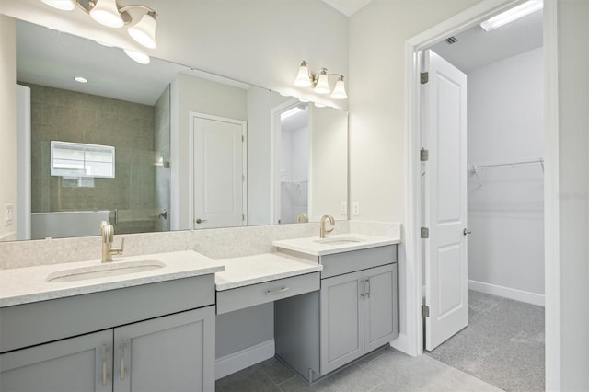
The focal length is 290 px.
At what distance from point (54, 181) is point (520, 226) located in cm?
419

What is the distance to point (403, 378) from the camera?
1.86 metres

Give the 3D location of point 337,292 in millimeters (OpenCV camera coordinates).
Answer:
(272, 612, 1816)

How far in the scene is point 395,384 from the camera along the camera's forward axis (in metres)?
1.80

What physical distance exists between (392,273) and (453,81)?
1760 millimetres

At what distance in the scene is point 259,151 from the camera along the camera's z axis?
6.94 ft

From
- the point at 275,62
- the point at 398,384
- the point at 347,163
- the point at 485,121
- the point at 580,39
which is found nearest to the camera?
the point at 580,39

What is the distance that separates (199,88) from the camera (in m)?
1.83

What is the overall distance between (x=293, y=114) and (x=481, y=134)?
2.64m

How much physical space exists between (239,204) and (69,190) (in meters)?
0.93

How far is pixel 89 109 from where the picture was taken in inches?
58.3

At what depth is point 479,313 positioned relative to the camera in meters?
2.90

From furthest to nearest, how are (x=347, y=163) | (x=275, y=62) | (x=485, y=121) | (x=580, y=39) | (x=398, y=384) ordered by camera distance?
(x=485, y=121)
(x=347, y=163)
(x=275, y=62)
(x=398, y=384)
(x=580, y=39)

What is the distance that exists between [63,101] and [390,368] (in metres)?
2.52

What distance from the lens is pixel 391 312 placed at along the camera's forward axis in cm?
215

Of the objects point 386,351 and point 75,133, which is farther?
point 386,351

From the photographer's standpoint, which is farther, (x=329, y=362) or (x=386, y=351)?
(x=386, y=351)

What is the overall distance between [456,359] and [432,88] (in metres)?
2.05

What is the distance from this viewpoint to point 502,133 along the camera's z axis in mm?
3361

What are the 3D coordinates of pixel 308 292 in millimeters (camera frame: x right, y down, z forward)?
(86, 582, 1728)

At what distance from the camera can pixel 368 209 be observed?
2.46m

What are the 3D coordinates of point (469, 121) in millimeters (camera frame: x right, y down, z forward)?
(2246, -949, 3656)

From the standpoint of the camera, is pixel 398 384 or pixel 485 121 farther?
pixel 485 121
